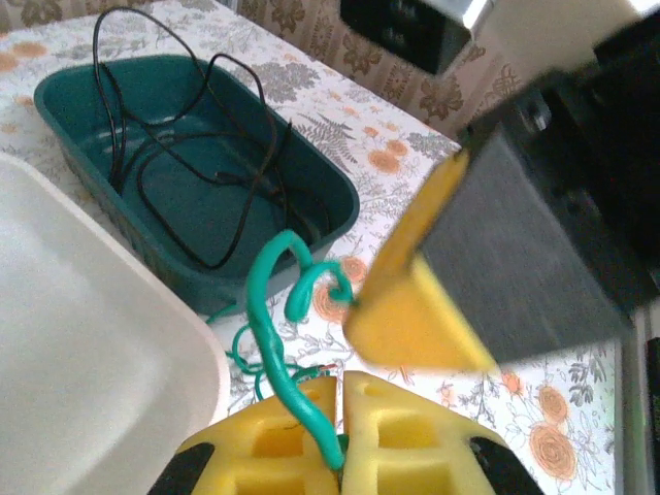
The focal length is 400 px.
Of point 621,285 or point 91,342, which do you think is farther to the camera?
point 91,342

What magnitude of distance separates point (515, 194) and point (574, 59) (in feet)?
0.16

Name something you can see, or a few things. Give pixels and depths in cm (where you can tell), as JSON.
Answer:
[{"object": "teal tray", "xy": [190, 221], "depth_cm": 33.5}, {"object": "green cable", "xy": [269, 340]}, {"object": "black cable", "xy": [221, 178]}]

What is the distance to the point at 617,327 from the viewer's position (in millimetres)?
93

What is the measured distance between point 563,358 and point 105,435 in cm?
37.1

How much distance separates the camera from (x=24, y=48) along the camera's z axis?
1.349 feet

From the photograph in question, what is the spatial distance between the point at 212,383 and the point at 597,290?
18.0 cm

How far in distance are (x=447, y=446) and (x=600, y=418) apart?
367mm

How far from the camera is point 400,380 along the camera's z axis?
305 mm

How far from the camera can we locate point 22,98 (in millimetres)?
367

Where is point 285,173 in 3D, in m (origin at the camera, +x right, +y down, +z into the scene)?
(-0.045, -0.069, 0.373)

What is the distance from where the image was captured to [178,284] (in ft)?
0.81

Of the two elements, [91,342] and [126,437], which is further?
[91,342]

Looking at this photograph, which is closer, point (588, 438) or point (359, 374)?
point (359, 374)

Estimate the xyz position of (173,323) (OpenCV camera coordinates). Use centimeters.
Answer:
(-9.0, 4.2, 22.5)

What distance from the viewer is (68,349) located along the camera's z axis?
24.6 cm

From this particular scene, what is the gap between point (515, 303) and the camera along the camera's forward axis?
0.305ft

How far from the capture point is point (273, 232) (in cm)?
35.4
